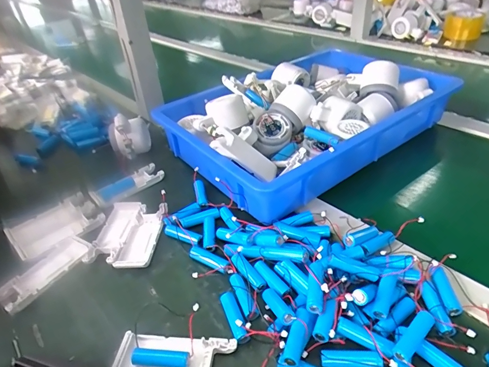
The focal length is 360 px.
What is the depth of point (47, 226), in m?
0.467
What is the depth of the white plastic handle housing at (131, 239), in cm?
45.4
